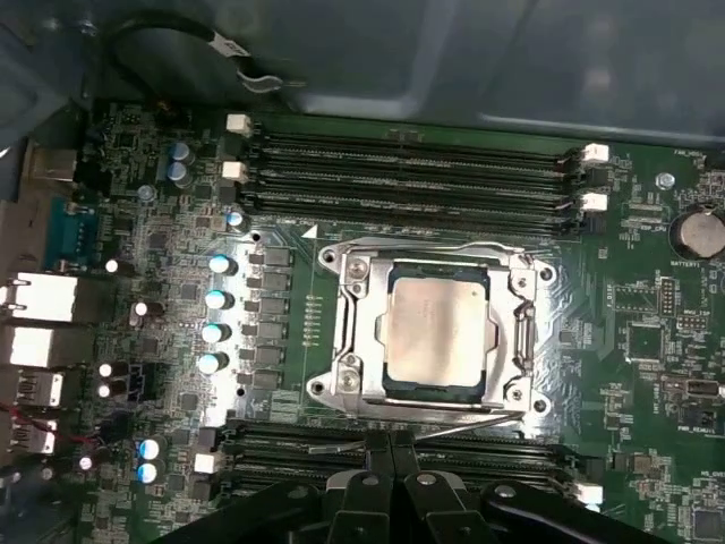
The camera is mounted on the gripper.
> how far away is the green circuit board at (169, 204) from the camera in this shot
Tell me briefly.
About 0.195 m from the camera.
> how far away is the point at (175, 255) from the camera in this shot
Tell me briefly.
About 0.193 m from the camera.
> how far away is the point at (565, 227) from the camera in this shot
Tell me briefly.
About 0.191 m from the camera.
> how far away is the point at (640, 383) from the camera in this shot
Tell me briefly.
About 0.191 m from the camera.
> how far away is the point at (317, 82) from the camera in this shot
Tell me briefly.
About 0.182 m from the camera.
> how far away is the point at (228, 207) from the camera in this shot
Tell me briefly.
About 0.194 m from the camera.
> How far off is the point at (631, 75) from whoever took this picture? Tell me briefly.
Roughly 0.154 m from the viewpoint.
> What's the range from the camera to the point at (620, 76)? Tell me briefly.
About 0.156 m.
